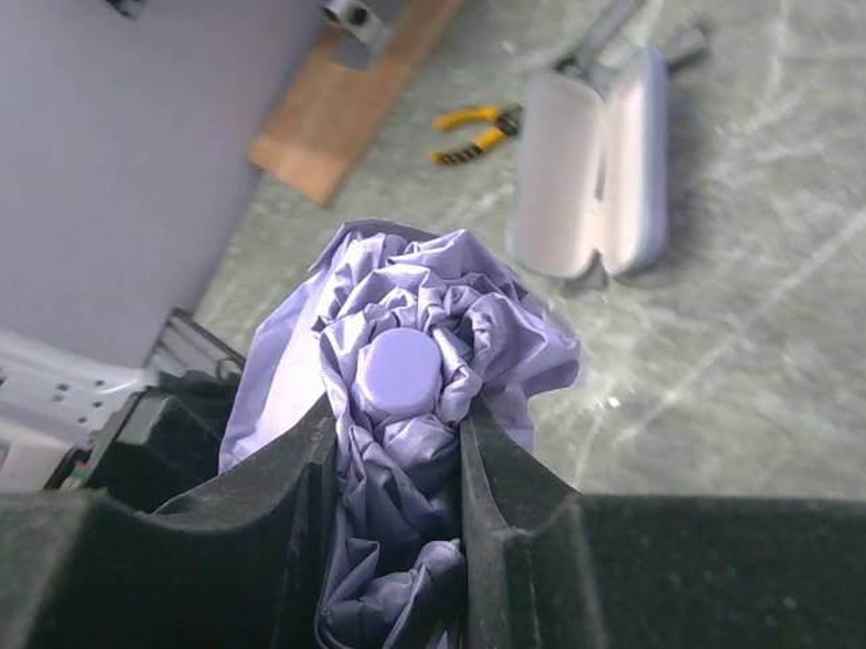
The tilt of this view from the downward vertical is 40 deg.
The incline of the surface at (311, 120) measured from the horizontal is 1 deg.
